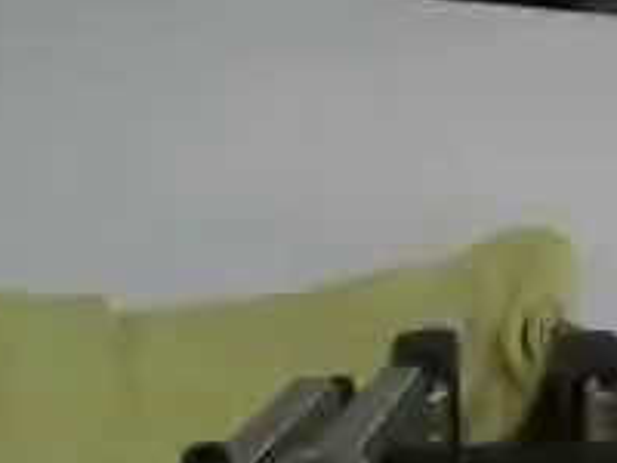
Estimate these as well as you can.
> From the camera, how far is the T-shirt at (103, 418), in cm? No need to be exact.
21 cm
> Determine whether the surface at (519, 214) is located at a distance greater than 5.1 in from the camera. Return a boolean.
true
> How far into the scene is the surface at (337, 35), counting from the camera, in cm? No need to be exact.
34 cm
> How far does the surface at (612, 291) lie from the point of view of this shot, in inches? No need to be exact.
9 in
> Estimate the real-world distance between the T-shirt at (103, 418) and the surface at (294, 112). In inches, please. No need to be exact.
5 in
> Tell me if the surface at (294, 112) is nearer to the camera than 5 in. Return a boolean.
false
